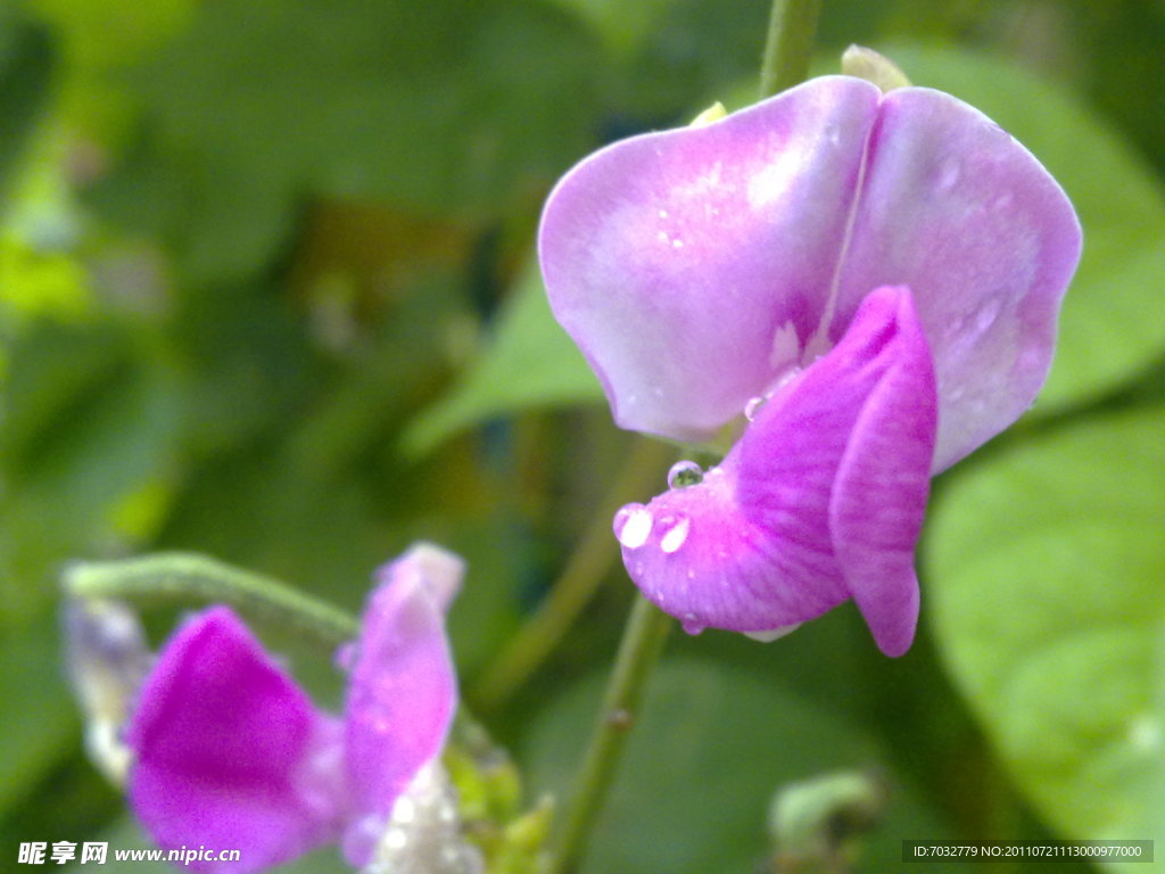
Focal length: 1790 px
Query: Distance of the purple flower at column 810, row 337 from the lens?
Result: 7.5 centimetres from the camera.
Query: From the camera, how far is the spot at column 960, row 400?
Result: It's roughly 7.3 centimetres from the lens.
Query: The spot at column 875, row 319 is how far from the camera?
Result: It's about 6.8 centimetres away.
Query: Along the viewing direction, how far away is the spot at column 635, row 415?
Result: The camera is 7.4 centimetres from the spot at column 635, row 415.
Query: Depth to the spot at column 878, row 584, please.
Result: 6.5 centimetres from the camera.
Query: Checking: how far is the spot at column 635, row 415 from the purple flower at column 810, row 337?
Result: Around 0.8 centimetres, point to point.
